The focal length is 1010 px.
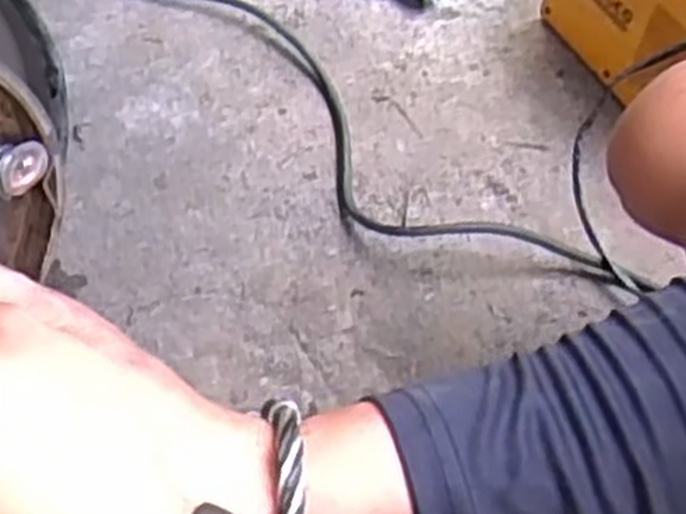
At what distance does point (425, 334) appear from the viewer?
0.88 metres

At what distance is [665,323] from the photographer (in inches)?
14.56

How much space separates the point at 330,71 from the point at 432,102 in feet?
0.36

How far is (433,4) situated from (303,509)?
853mm

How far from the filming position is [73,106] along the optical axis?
3.186 feet

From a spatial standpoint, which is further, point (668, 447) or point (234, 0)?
point (234, 0)

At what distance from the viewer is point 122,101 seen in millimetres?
986

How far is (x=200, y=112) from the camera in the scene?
3.241 ft

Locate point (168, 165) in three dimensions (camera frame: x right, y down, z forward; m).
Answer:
(-0.167, -0.087, 0.949)

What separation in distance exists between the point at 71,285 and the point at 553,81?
1.743ft

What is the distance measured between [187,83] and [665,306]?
0.71 metres

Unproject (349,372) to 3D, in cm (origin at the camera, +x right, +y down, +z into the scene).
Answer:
(0.5, 9.5, 84.6)

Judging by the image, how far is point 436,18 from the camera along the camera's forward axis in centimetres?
108.0

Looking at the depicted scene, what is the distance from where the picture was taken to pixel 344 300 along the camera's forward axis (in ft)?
2.90

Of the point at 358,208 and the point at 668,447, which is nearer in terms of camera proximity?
the point at 668,447

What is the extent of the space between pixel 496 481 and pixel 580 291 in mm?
596

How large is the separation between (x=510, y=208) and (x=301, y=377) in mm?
265

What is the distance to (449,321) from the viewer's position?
887mm

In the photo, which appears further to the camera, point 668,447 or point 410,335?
point 410,335

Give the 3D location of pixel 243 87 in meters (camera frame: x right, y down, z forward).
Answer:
(-0.100, -0.172, 1.009)

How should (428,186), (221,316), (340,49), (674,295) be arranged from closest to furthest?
(674,295) < (221,316) < (428,186) < (340,49)

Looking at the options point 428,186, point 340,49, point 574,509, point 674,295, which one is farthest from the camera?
point 340,49

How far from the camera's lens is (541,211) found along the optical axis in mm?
955
